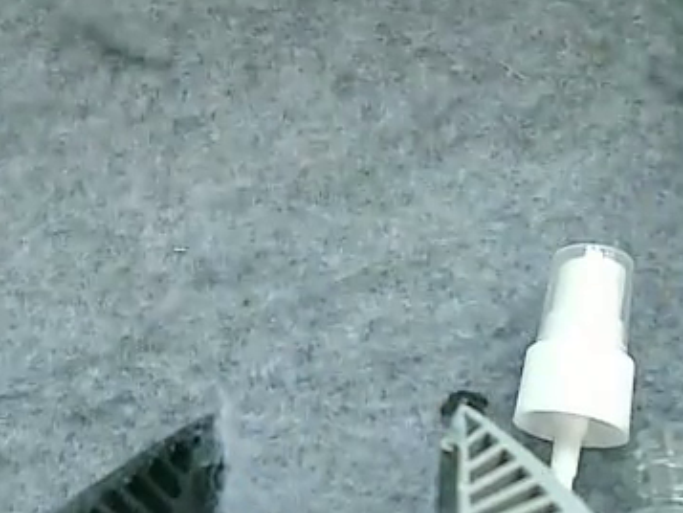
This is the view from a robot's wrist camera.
The image puts point (502, 460) at a depth of 12 cm.
Point (670, 299) lies at roughly 21 cm from the camera.
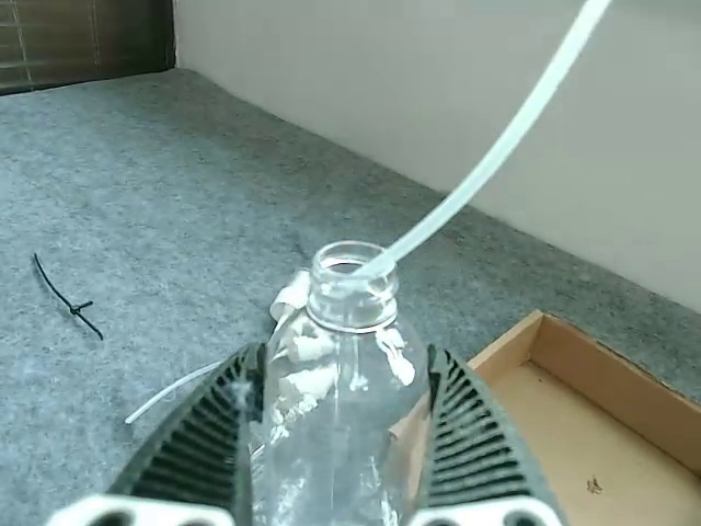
The image puts the bottle located at (334, 382) at a depth of 11 cm.
Point (448, 38) lies at roughly 46 cm from the camera.
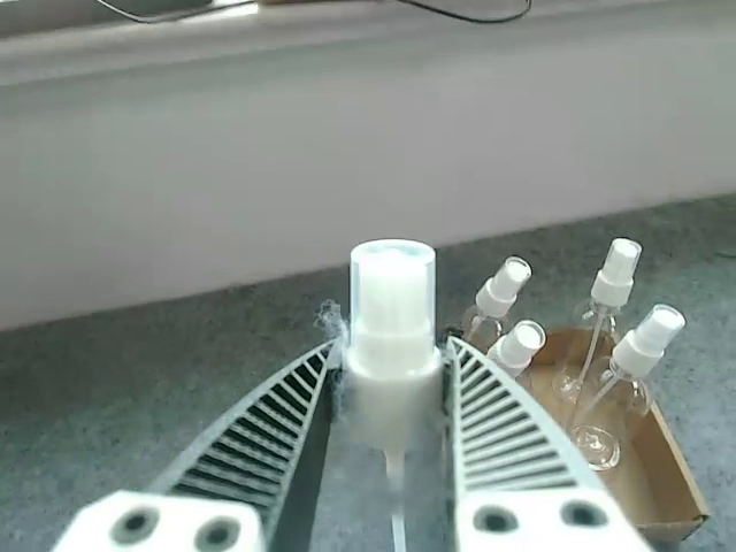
The image puts point (637, 504) at a depth of 36 cm.
Point (182, 77) lies at roughly 40 cm from the camera.
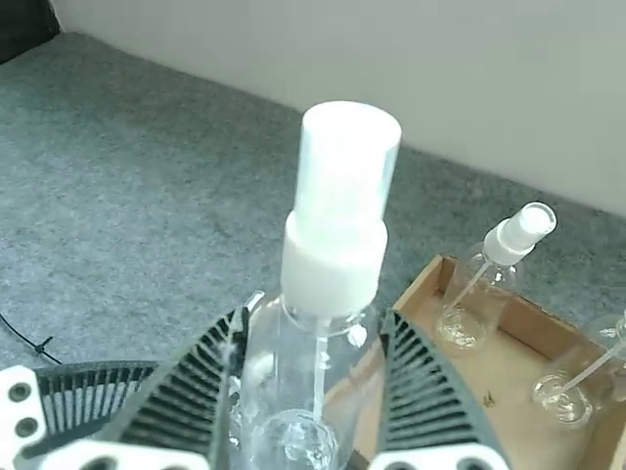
The image puts point (111, 161) at a depth of 46 cm.
The capped bottle located at (328, 284) lies at roughly 11 cm from the camera.
